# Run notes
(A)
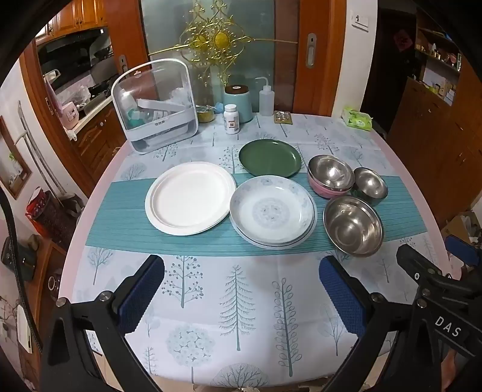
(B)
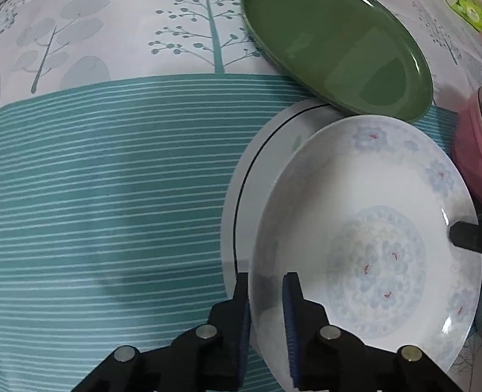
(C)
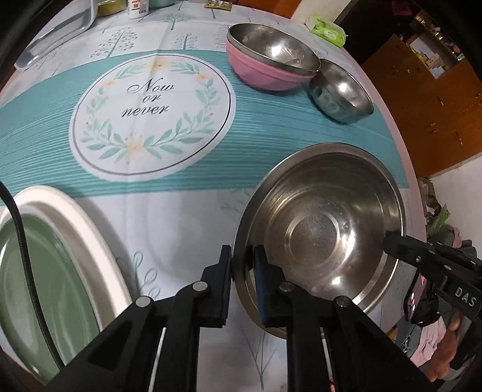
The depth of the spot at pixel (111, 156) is 14 centimeters.
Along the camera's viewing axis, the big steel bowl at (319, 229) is 15 centimeters out.
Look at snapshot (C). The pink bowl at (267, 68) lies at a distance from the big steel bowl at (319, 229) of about 17 centimeters.
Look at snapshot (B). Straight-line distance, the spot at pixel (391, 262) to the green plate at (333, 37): 17 centimeters.
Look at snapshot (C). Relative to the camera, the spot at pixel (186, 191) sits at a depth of 16 centimeters.
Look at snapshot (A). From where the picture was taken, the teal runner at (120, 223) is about 41 centimeters away.
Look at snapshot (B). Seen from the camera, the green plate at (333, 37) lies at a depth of 18 centimeters.
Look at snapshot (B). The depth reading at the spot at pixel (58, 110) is 13 centimeters.
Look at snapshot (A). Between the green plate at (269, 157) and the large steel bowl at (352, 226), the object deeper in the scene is the green plate.
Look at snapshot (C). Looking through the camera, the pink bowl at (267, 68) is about 15 centimeters away.
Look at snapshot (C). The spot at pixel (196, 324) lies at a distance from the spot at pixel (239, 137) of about 17 centimeters.
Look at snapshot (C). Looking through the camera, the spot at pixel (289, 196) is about 13 centimeters away.
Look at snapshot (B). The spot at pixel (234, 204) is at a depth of 14 centimeters.
